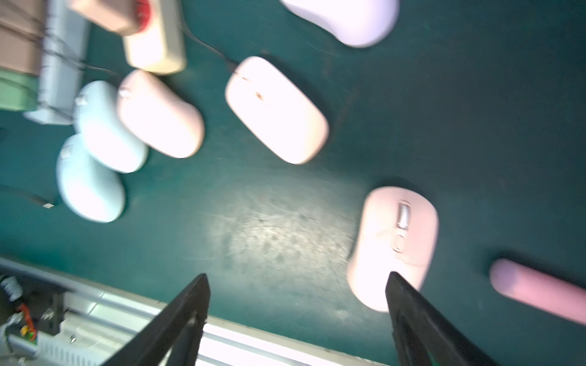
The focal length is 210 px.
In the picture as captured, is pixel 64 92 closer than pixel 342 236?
No

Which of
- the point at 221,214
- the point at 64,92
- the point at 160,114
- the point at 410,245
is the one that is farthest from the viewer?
the point at 64,92

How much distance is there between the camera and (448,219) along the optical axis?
18.8 cm

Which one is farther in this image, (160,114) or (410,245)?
(160,114)

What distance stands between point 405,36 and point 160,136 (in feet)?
0.843

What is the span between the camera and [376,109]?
0.642ft

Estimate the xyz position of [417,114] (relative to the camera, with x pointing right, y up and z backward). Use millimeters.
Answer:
(115, 52, -189)

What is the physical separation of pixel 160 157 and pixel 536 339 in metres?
0.408

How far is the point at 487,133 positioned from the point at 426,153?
0.050m

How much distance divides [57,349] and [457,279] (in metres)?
0.536

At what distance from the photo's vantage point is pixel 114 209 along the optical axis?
0.859 feet

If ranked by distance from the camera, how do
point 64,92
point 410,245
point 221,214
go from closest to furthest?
point 410,245 < point 221,214 < point 64,92

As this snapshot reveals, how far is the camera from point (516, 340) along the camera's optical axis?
0.181m

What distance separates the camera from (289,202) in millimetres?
219

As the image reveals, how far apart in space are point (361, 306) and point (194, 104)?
0.896 feet

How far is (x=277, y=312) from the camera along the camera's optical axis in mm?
228

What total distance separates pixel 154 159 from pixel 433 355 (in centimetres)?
29.3

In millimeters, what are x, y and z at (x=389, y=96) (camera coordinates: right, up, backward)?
(92, 69, -193)

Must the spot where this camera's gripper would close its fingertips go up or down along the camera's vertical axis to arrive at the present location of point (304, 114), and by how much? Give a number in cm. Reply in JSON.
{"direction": "up", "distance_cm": 10.3}

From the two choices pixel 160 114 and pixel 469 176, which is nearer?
pixel 469 176

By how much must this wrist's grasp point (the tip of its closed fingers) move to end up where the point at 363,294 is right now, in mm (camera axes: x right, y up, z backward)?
(62, -47, -86)

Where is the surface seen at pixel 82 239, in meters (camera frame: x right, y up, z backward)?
(-0.292, -0.084, -0.286)

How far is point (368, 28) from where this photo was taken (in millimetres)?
179

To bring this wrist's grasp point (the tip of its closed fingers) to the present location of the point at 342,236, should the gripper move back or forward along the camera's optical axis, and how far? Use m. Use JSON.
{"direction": "forward", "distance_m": 0.114}

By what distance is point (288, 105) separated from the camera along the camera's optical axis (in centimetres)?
19.0

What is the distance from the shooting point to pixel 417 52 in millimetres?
186

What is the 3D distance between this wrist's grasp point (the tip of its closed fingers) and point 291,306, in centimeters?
15.4
